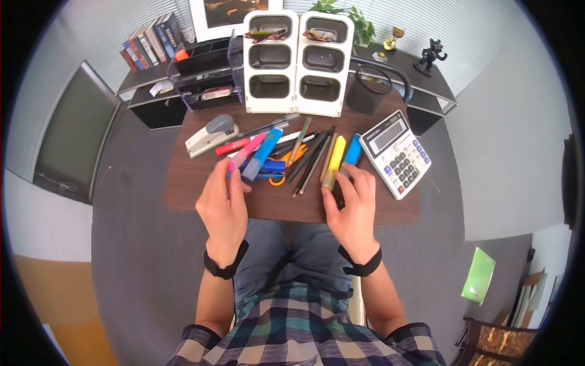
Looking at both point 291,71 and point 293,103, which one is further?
point 293,103

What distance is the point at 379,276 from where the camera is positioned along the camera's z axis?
0.968ft

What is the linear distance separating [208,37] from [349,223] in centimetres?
122.1

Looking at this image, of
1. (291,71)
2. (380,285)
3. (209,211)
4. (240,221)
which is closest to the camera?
(209,211)

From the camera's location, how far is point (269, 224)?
56.4 cm

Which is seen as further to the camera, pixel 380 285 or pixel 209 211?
pixel 380 285

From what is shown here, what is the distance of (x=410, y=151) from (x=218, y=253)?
1.481 ft

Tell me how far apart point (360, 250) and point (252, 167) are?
23.9 centimetres

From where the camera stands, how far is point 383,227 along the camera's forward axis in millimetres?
1055

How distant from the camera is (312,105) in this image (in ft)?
1.241

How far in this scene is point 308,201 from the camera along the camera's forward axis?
35.6 cm

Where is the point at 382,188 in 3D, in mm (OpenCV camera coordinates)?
(201, 13, 378)

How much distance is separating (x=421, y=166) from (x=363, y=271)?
0.280 m

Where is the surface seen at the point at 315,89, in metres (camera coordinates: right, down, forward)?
(0.060, -0.236, 0.432)

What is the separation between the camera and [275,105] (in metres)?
0.379

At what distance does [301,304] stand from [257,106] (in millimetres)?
429

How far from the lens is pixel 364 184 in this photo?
1.005 ft

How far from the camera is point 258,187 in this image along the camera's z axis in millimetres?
361

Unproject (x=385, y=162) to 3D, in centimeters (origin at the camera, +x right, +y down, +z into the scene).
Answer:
(20.1, -4.4, 36.4)

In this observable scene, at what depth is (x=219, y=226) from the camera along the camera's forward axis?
0.244 metres

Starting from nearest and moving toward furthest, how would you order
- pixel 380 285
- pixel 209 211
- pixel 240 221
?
pixel 209 211 → pixel 240 221 → pixel 380 285

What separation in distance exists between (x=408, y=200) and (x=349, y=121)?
23.8cm
